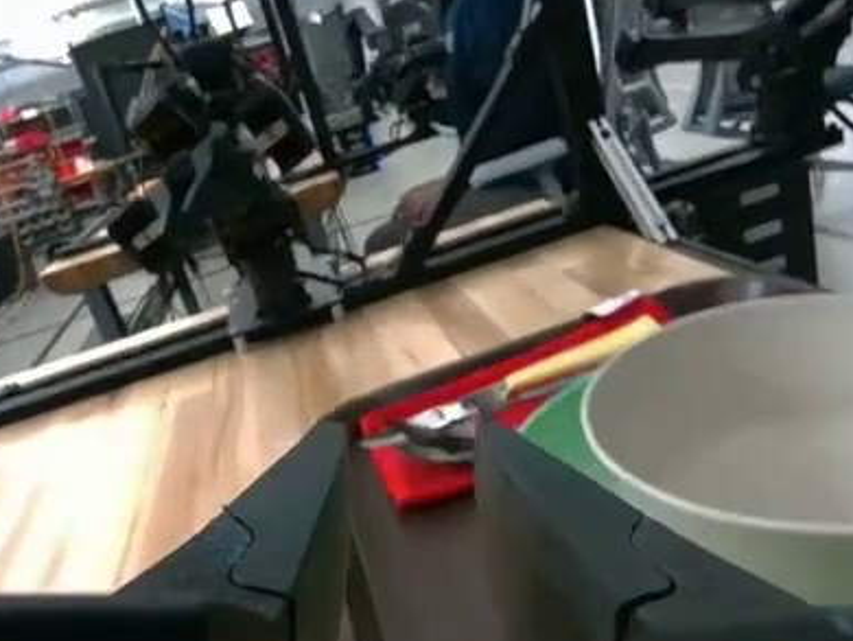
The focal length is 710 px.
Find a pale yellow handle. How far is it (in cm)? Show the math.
Position in the image: (534, 375)
Edge pixels: (506, 390), (658, 323)
Span in the image = √((658 - 506)² + (390 - 323)²) = 166 px
Real span ≈ 11.6 cm
Depth = focal length · real span / span in the image = 710 · 11.6 / 166 = 49.6 cm
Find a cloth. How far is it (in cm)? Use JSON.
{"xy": [423, 484], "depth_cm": 41.1}
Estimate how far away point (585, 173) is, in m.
0.758
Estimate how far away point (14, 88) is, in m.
4.765
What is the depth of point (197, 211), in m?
0.522
